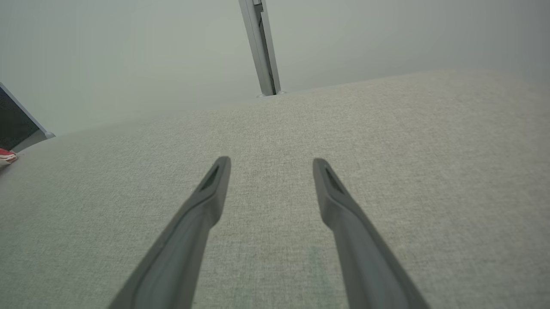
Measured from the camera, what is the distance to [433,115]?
242mm

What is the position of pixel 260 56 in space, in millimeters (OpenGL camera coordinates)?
(-42, 283, -617)

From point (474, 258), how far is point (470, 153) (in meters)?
0.106

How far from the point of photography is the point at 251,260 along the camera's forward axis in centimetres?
15.3

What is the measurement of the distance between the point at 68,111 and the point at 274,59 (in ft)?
2.718

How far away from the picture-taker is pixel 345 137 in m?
0.237

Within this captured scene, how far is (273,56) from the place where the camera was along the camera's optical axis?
0.613 m

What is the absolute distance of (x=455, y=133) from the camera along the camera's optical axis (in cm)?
21.3

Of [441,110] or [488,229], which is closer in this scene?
[488,229]

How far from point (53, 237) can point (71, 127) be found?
2.915 feet

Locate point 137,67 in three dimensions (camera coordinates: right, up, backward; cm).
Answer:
(-43.6, 27.2, -65.4)

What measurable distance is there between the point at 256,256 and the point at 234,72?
1.966ft

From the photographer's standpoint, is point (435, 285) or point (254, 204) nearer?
point (435, 285)

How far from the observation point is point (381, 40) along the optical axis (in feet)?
1.825

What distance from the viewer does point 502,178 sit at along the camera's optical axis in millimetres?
165

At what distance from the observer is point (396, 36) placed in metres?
0.544

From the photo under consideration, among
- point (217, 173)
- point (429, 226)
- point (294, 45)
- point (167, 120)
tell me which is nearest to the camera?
point (217, 173)

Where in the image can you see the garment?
(6, 155)
